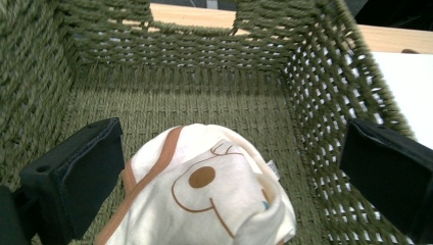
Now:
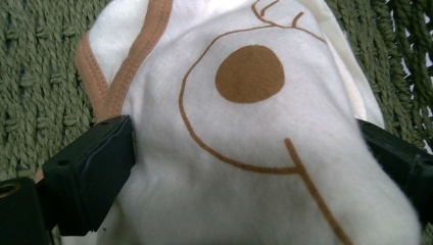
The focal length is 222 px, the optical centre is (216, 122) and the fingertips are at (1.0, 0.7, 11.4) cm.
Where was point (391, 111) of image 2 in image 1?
[308, 210]
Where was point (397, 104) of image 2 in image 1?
[311, 205]
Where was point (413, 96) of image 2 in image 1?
[319, 201]
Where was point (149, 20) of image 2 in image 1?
[162, 157]
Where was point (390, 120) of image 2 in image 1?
[307, 216]
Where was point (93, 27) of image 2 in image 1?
[135, 154]
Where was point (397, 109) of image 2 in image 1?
[311, 209]
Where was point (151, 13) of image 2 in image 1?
[163, 153]
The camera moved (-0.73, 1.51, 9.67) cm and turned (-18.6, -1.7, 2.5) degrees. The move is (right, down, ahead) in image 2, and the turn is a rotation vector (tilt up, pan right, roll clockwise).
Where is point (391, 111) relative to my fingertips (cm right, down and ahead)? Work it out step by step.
In image 1: (308, 210)
Lens distortion: small
Without the rotation = (308, 210) rotated by (18.6, 1.7, -2.5) degrees = (311, 130)
Shift in x = 311 − 391 = -80 px
Pixels from centre = 311 − 216 = 95 px
Depth = (focal length × move right − pixels from centre × move ahead) / shift = (222 × (-0.73) − 95 × 9.67) / (-80) = (-162.06 − 918.65) / (-80) = -1080.71 / (-80) = 13.5 cm
Right of the camera ≈ 10.8 cm
Down from the camera ≈ -0.7 cm
From the fingertips = (right, down, depth) − fingertips = (10.8, -0.7, 13.5) − (1.0, 0.7, 11.4) = (9.8, -1.4, 2.1) cm
If I closed now, would that point be between the fingertips? no
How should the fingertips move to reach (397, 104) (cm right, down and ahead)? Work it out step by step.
In image 1: (311, 205)
Lens distortion: small
Without the rotation = (311, 205) rotated by (18.6, 1.7, -2.5) degrees = (315, 126)
Shift in x = 315 − 397 = -82 px
Pixels from centre = 315 − 216 = 99 px
Depth = (focal length × move right − pixels from centre × move ahead) / shift = (222 × (-0.73) − 99 × 9.67) / (-82) = (-162.06 − 957.33) / (-82) = -1119.39 / (-82) = 13.7 cm
Right of the camera = (x − centre x) × depth / focal length = (397 − 216) × 13.7 / 222 = 11.2 cm
Down from the camera = (y − centre y) × depth / focal length = (104 − 122) × 13.7 / 222 = -1.1 cm
From the fingertips = (right, down, depth) − fingertips = (11.2, -1.1, 13.7) − (1.0, 0.7, 11.4) = (10.2, -1.8, 2.3) cm
If I closed now, would that point be between the fingertips? no
